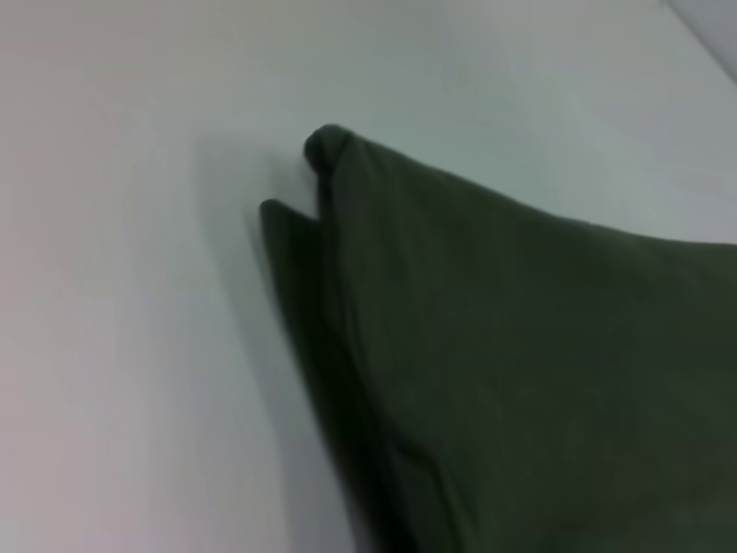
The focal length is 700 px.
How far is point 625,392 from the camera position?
0.34 meters

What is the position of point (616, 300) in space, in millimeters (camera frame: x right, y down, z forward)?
(140, 11, 388)

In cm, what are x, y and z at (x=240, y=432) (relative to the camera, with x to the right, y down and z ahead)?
(-3.8, 4.8, 22.3)

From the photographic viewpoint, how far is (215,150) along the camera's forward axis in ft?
1.00

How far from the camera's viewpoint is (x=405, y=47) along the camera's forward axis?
47.4 cm

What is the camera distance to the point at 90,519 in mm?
185

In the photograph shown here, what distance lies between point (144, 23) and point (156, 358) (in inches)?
7.39

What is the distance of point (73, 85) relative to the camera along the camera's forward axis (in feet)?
0.93

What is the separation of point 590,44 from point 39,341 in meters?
0.65

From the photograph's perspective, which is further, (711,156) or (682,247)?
(711,156)

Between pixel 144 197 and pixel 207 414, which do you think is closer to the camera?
pixel 207 414

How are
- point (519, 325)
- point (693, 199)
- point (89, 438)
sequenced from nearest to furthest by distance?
point (89, 438) < point (519, 325) < point (693, 199)

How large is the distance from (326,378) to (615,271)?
0.712 feet

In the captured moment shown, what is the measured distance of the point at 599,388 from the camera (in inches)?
12.92

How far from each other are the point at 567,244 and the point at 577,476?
0.15 m

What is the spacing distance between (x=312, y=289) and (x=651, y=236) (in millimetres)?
296

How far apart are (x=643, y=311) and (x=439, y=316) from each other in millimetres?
160

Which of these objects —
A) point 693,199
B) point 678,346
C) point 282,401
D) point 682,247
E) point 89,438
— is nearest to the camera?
point 89,438

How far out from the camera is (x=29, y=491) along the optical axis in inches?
7.15

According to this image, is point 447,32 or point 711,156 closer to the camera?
point 447,32

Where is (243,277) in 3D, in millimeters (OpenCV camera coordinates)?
(-44, -1, 266)

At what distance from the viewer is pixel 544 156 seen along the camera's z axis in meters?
0.48

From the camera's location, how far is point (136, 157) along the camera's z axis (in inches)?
10.90
